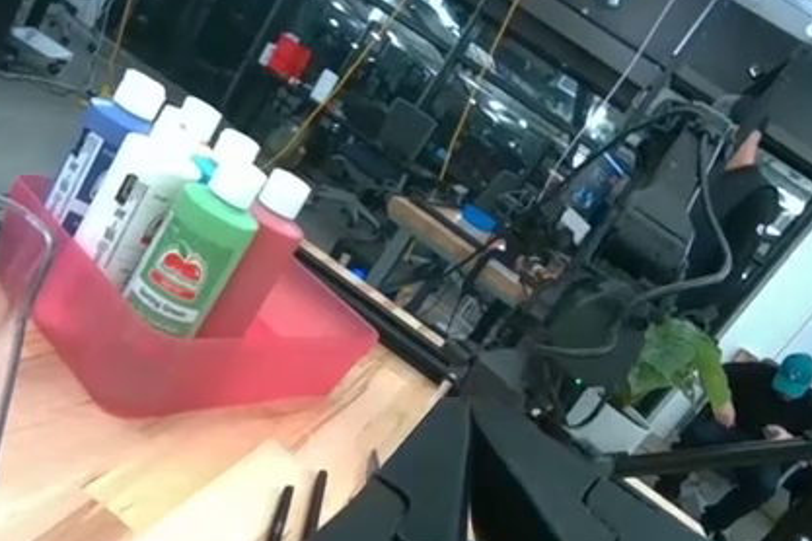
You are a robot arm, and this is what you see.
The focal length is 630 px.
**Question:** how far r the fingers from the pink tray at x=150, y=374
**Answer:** Approximately 310 mm.

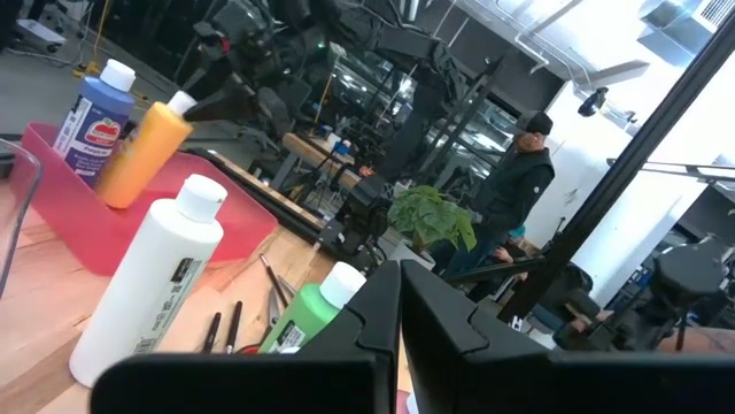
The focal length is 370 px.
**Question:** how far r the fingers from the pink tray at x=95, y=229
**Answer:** Approximately 345 mm.

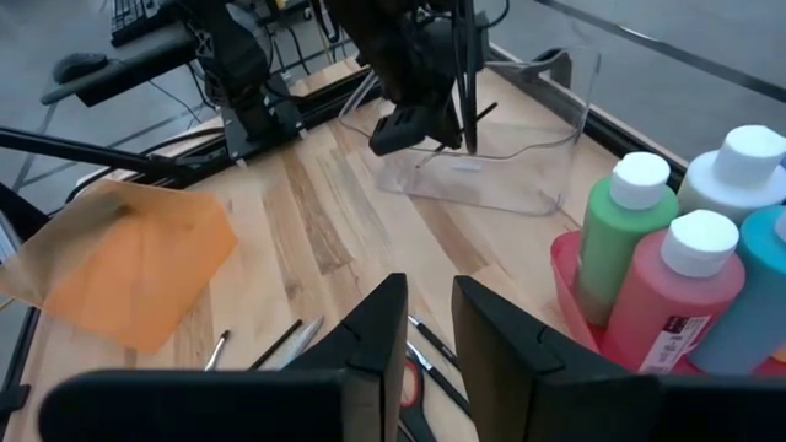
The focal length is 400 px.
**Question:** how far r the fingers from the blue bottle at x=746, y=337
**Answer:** Approximately 249 mm.

